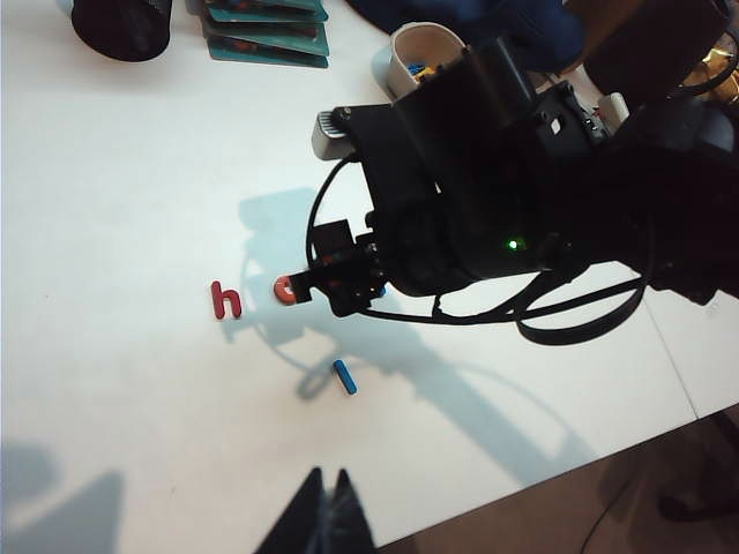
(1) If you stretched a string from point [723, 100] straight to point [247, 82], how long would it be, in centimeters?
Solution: My estimate is 83.3 cm.
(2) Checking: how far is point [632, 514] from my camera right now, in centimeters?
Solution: Roughly 143.9 cm from the viewpoint.
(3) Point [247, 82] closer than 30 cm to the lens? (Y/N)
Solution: N.
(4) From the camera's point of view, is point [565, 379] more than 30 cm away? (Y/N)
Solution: Y.
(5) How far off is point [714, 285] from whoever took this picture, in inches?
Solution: 7.8 in.
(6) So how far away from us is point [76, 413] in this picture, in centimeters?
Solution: Somewhere near 36.4 cm.
